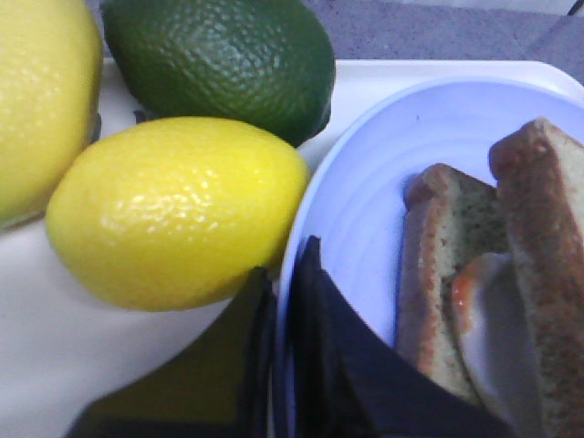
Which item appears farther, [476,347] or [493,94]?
[493,94]

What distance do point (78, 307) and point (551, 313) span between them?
137 millimetres

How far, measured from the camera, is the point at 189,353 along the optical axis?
3.03 inches

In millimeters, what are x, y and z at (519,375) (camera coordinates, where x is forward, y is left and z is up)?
(137, -69, -54)

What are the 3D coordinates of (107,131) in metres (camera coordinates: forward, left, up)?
(0.182, 0.075, 0.027)

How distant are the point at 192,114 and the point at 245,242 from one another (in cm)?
5.2

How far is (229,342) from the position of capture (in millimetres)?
81

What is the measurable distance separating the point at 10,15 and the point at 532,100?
0.639 ft

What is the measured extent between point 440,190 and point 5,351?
0.154 m

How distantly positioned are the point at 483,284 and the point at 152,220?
0.350ft

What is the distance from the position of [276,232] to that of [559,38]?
396mm

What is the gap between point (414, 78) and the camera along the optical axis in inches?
10.84

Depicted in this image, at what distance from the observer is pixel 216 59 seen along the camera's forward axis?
0.140 m

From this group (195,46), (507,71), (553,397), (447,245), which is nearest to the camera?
(553,397)

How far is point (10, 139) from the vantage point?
116 mm

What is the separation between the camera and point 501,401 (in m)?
0.136

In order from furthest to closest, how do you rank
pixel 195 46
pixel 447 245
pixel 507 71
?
pixel 507 71 > pixel 447 245 > pixel 195 46

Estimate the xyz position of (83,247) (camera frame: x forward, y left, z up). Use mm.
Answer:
(114, 53, -12)

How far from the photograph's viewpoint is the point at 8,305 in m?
0.137

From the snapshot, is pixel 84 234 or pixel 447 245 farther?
pixel 447 245

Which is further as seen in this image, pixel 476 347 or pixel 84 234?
pixel 476 347

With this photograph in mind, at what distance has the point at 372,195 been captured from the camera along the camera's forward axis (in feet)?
0.610

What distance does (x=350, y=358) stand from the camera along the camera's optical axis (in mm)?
75
